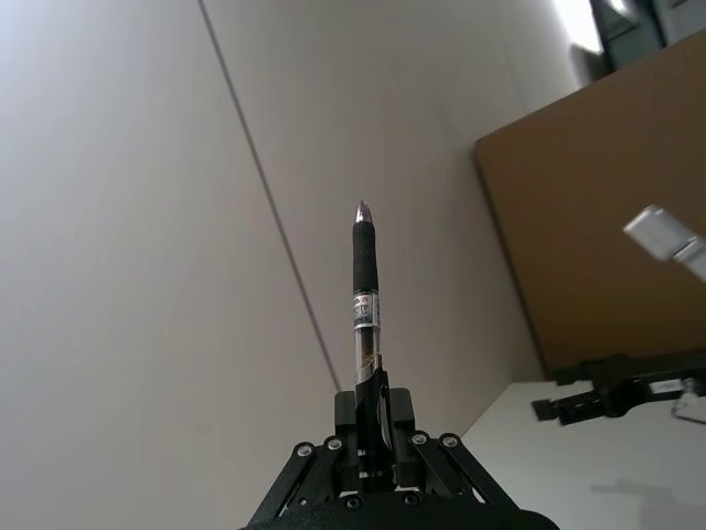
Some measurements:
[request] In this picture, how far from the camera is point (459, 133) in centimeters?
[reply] ~96.8 cm
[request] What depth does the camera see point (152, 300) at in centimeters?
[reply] ~45.6 cm
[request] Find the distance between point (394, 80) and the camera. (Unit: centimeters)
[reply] ~83.6 cm
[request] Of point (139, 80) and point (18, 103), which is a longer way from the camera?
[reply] point (139, 80)
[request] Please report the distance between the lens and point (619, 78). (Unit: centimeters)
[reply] ~78.1 cm
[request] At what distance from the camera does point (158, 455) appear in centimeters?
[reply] ~42.7 cm
